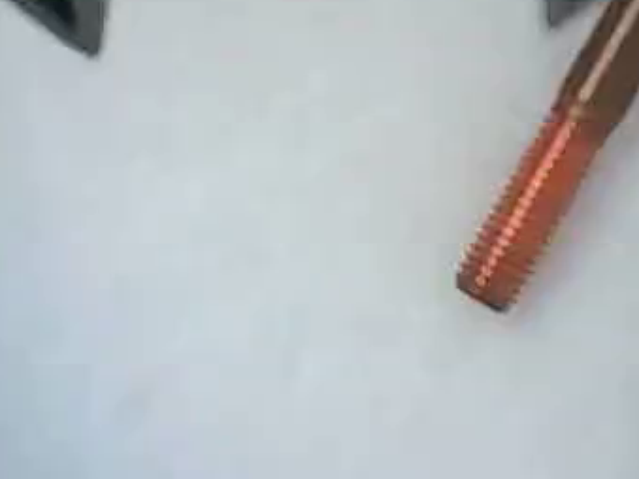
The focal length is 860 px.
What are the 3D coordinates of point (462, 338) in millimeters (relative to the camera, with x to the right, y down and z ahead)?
(43, 30, 271)

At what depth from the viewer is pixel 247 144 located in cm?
25.1

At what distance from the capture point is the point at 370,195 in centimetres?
25.8

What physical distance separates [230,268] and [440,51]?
0.291 feet

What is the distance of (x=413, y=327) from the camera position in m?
0.27

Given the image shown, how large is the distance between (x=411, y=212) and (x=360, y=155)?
0.02 meters

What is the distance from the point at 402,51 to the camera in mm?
249

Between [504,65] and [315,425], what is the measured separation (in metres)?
0.12

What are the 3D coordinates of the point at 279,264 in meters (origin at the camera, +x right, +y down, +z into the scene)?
(-0.012, 0.008, 0.260)

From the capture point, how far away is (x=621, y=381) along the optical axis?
10.97 inches

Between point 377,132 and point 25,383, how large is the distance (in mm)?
132

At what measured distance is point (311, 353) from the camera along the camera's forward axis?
0.878ft

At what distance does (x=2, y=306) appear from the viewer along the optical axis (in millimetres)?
255

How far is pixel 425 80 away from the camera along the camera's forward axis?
251 mm
